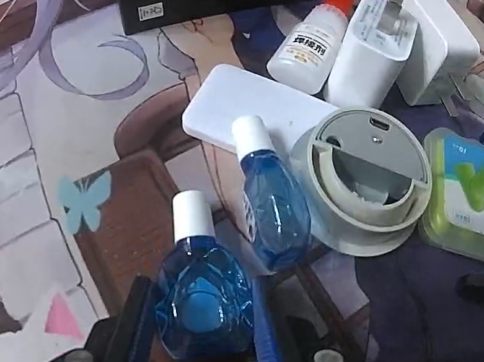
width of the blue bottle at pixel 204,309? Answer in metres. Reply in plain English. Width-wise, the blue bottle at pixel 204,309 comes in at 0.027 metres.
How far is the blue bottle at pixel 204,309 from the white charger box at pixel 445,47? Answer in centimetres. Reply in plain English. From the blue bottle at pixel 204,309 to the white charger box at pixel 445,47 it is 13.9 centimetres.
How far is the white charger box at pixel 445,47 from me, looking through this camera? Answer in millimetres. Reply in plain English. In this image, the depth of the white charger box at pixel 445,47 is roughly 127 millimetres.
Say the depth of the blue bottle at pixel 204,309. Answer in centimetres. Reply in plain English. The blue bottle at pixel 204,309 sits 11.2 centimetres from the camera.
